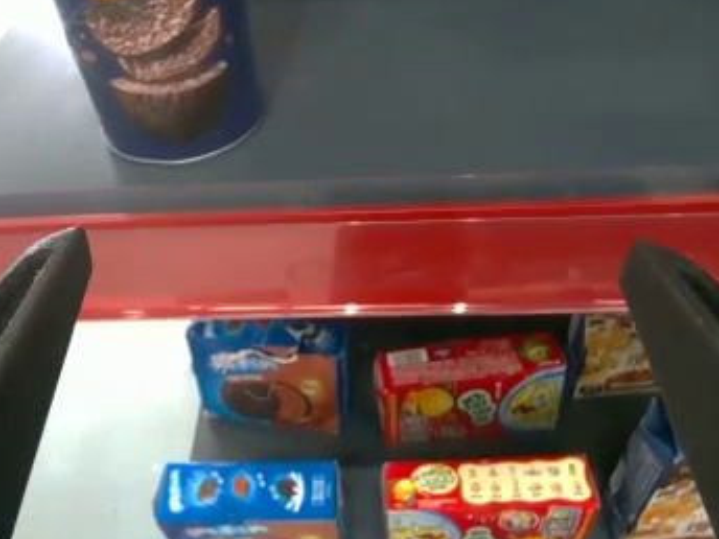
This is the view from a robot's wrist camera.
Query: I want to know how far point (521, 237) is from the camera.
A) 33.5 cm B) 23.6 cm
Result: B
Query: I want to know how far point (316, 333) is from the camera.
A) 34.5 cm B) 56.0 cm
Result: B
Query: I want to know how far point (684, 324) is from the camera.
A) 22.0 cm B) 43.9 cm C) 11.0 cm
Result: C
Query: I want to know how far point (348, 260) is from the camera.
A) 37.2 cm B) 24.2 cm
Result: B
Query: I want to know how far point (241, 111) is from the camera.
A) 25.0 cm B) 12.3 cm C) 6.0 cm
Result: A
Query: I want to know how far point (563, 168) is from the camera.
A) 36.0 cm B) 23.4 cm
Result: B
